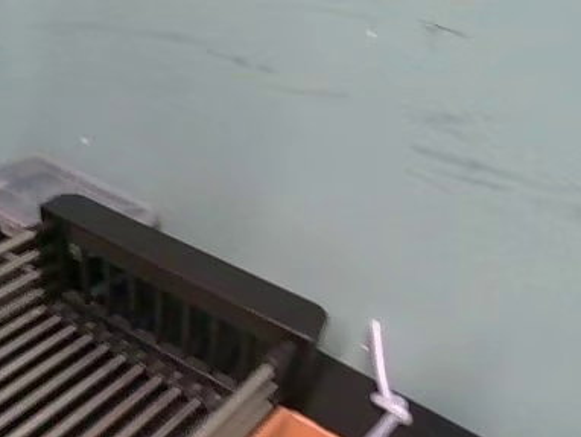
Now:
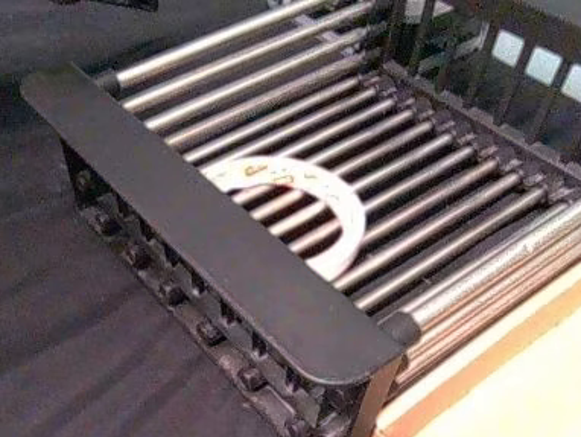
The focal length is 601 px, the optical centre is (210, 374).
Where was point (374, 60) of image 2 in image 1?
[55, 291]
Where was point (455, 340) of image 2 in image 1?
out of view
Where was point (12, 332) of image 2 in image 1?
out of view
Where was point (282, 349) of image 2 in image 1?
out of view
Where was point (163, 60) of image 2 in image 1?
out of view
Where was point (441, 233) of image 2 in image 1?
out of view
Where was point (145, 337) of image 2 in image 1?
out of view
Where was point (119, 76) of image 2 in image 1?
out of view
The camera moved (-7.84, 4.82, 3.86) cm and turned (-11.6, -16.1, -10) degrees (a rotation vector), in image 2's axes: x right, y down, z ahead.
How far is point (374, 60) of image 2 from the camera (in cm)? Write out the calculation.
Same point in image 1: (55, 291)
Lens distortion: small
Without the rotation = (55, 291) rotated by (11.6, 16.1, 10) degrees = (251, 154)
Disparity in x = 251 - 374 = -123 px
Pixels from centre = 251 - 210 = 41 px
Depth = (focal length × move right - pixels from centre × move ahead) / disparity = (601 × (-7.84) - 41 × 3.86) / (-123) = (-4711.84 - 158.26) / (-123) = -4870.1 / (-123) = 39.6 cm
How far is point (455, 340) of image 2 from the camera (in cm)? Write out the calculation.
Same point in image 1: out of view, so can't triangulate
Estimated depth ≈ 22.1 cm
